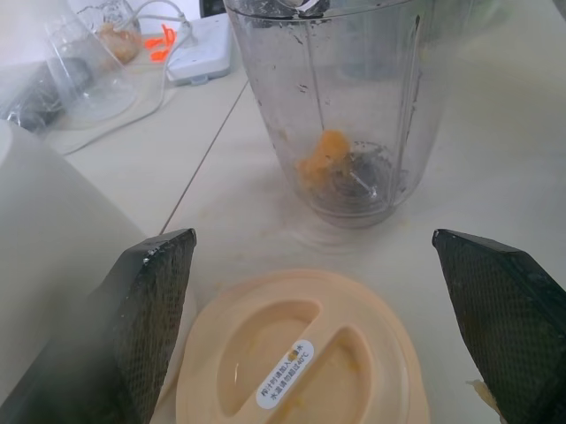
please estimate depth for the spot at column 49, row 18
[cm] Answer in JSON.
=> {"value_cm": 39.7}
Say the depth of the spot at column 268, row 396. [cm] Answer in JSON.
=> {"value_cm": 16.6}
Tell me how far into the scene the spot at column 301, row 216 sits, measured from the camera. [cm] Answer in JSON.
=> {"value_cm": 27.9}
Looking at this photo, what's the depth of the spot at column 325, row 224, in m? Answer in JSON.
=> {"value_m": 0.270}
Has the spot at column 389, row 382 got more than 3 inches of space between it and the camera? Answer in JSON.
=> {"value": true}
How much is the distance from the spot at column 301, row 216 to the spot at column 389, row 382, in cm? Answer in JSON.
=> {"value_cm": 14.2}
